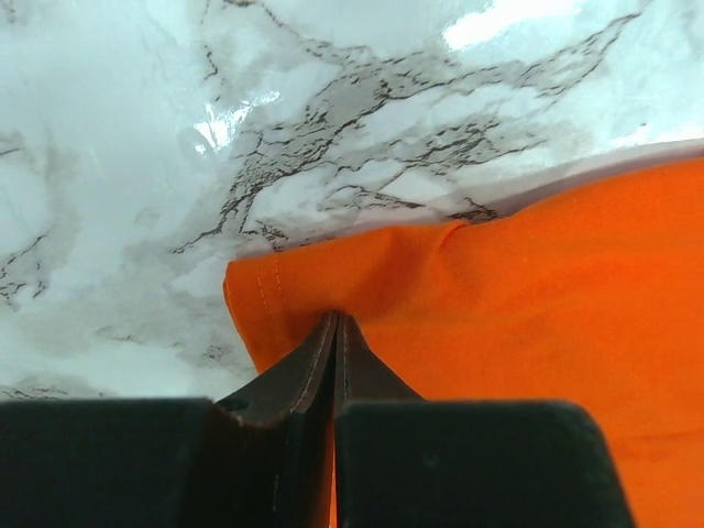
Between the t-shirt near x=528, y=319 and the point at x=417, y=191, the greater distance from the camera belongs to the t-shirt near x=528, y=319.
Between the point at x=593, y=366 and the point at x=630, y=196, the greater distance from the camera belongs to the point at x=593, y=366.
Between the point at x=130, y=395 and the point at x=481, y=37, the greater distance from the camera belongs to the point at x=130, y=395.
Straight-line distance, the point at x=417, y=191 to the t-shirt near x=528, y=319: 67 mm.
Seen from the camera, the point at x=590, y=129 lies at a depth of 137 mm.
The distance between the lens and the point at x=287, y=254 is 144 mm.
